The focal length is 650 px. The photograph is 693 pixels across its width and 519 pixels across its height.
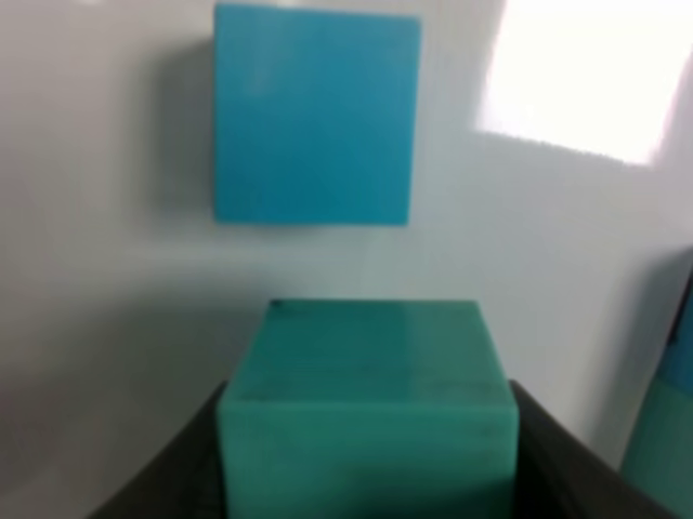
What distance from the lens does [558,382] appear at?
73.5 cm

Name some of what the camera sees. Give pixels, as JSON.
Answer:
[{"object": "green cube", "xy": [368, 400]}, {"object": "blue cube", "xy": [313, 114]}]
